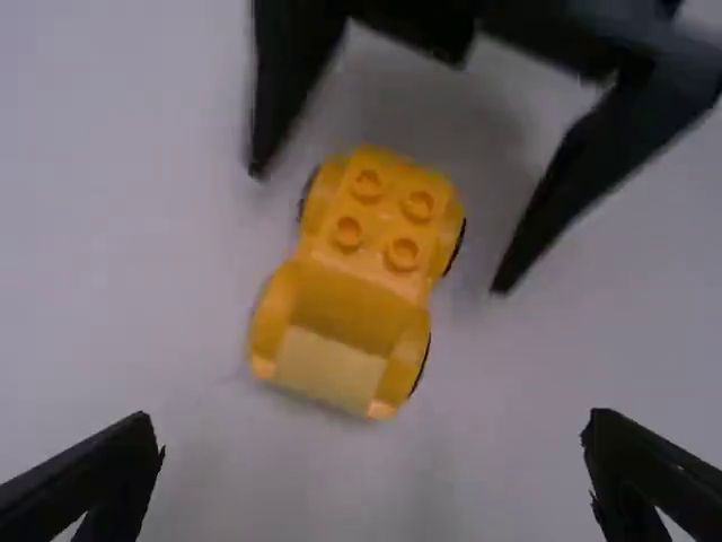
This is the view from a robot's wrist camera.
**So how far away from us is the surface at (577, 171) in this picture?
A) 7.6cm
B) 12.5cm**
B

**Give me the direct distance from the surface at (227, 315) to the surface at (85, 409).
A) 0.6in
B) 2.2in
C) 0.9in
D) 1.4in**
B

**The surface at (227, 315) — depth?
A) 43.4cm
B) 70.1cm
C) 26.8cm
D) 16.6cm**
D

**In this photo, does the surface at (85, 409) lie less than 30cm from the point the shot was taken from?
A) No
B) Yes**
B

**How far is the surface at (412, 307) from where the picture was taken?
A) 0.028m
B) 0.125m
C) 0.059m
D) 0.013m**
B

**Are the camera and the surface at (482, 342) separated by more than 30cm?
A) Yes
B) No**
B

